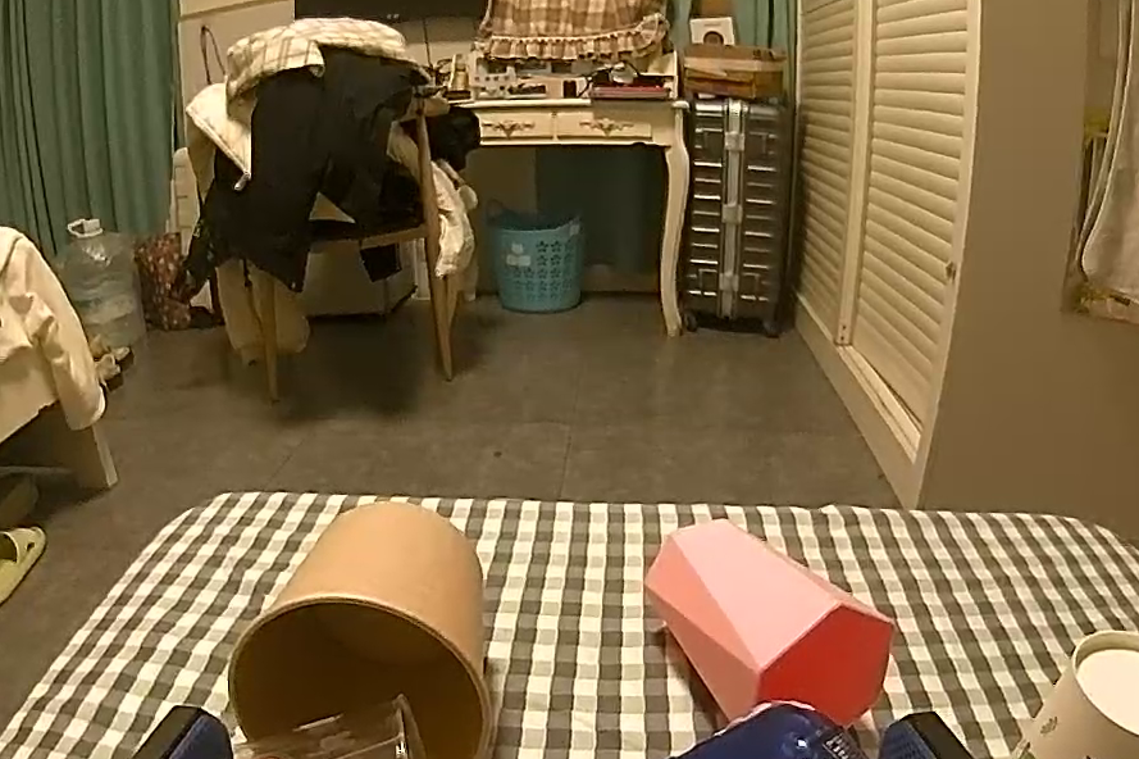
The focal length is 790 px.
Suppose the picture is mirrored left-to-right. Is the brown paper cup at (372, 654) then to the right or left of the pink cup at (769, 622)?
right
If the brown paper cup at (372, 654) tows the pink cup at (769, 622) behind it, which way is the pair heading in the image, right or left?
left
